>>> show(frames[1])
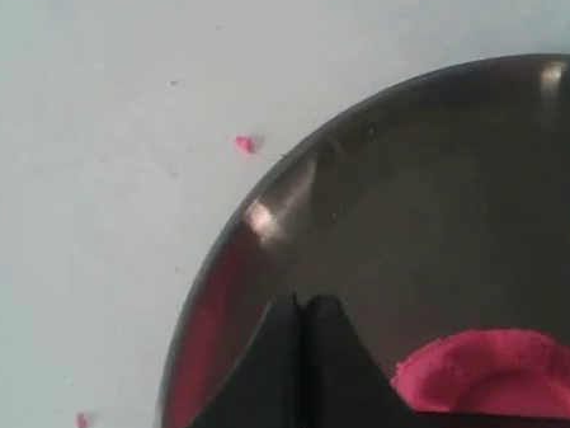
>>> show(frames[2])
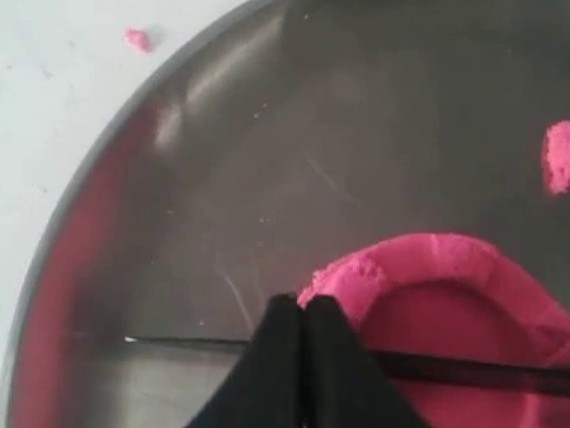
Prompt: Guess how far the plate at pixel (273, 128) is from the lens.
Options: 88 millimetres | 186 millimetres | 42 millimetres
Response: 186 millimetres

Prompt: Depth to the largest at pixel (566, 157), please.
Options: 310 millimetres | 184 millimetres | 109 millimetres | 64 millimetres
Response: 184 millimetres

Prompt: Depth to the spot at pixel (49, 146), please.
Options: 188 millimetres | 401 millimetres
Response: 188 millimetres

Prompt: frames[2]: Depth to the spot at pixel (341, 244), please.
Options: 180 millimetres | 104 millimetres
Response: 180 millimetres

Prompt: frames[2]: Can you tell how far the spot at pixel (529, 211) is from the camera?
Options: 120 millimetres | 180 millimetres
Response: 180 millimetres

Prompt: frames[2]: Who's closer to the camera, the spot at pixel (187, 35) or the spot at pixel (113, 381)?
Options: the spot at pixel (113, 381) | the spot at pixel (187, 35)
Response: the spot at pixel (113, 381)

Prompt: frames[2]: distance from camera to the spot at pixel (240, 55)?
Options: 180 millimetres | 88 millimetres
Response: 180 millimetres

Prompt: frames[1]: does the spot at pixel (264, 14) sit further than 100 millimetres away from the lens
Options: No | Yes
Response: Yes

